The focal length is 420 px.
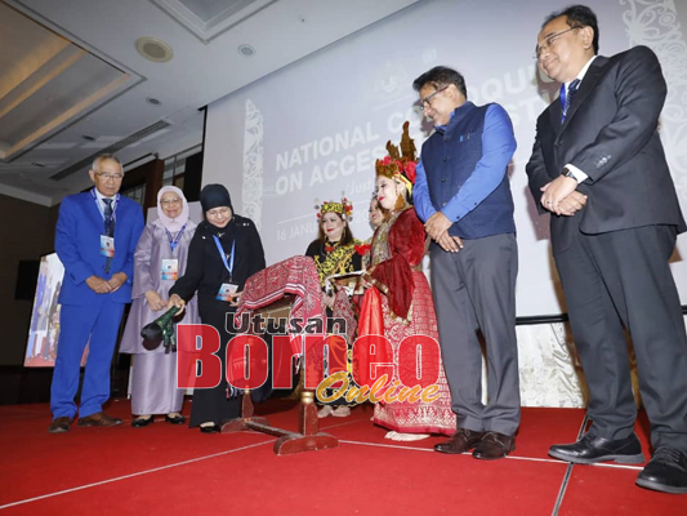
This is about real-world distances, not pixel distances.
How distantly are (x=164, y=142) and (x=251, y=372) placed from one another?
5.51 meters

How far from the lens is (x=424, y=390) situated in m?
2.04

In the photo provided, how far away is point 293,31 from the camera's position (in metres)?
4.50

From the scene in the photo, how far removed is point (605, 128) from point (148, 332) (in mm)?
2221

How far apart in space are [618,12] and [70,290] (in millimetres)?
4241

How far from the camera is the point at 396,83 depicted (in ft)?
13.1

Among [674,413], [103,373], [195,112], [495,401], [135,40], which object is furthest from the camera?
[195,112]

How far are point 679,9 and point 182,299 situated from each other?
12.2 feet

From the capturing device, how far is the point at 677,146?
2700 millimetres

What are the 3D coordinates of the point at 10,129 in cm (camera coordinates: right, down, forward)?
(-532, -205, 675)

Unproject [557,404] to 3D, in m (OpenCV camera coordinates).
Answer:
(1.48, 1.01, 2.93)

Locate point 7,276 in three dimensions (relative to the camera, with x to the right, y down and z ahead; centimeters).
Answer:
(-654, 36, 819)

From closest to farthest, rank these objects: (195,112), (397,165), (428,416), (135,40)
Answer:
1. (428,416)
2. (397,165)
3. (135,40)
4. (195,112)

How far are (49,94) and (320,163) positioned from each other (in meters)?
4.30

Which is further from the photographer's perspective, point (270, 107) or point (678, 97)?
point (270, 107)

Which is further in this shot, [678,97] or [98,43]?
[98,43]

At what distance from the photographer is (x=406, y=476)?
53.1 inches

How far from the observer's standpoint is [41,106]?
612cm

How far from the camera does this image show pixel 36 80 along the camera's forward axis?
18.8 ft

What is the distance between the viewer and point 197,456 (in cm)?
176

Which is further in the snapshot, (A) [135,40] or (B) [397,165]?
(A) [135,40]

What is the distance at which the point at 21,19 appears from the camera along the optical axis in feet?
15.8

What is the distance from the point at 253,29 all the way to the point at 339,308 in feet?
10.8
